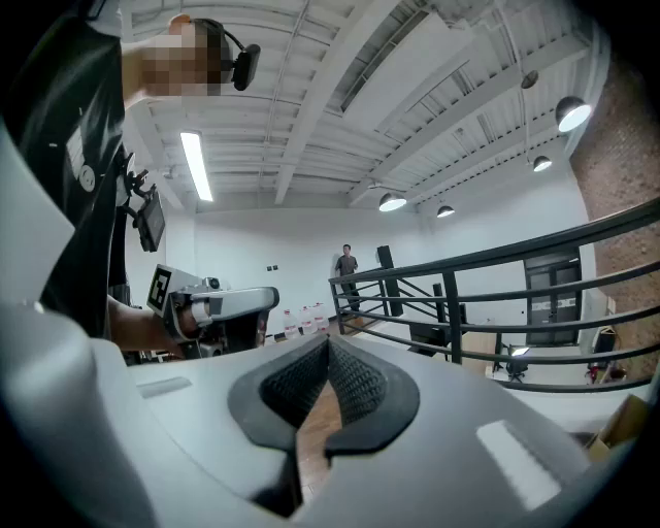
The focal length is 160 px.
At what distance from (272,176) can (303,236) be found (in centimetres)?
134.9

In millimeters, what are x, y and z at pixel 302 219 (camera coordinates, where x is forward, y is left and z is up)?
(3371, 538, 807)

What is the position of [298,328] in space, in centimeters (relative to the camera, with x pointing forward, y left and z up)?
(289.1, 56.2, -142.9)

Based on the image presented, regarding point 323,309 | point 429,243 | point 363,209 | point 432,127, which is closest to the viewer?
point 432,127

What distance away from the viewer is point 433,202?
16.717ft

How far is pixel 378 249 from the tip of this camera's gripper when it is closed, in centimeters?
261.6

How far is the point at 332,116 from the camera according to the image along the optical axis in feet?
5.355

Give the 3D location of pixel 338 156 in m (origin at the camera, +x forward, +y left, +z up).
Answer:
(2.482, -0.204, 1.748)

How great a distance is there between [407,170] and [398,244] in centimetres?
225.0

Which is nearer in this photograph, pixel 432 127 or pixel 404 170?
pixel 432 127

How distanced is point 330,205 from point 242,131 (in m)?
2.524

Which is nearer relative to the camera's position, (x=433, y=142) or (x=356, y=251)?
(x=433, y=142)

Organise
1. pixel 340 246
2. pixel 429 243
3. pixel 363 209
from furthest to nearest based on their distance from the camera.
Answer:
pixel 429 243 > pixel 363 209 > pixel 340 246

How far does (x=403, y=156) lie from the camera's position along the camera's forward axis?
7.807 feet

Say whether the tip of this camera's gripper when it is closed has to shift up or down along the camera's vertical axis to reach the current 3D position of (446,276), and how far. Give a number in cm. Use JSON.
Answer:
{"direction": "down", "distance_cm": 6.7}

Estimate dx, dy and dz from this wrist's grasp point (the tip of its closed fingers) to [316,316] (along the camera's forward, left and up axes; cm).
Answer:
(285.4, 21.1, -113.3)

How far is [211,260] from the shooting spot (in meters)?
2.444

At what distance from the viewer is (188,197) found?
86.75 inches

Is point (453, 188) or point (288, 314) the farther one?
point (453, 188)

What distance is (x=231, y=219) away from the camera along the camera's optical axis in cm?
269.7

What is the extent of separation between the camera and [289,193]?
10.837 ft

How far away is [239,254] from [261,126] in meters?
2.120

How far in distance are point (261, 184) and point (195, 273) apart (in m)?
2.015

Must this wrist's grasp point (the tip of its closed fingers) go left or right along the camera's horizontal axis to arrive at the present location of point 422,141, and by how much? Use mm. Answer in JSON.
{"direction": "right", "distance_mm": 1564}

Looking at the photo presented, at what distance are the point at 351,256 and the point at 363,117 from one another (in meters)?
2.756

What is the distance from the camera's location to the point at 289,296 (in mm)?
2995

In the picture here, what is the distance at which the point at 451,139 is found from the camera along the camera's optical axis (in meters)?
2.132
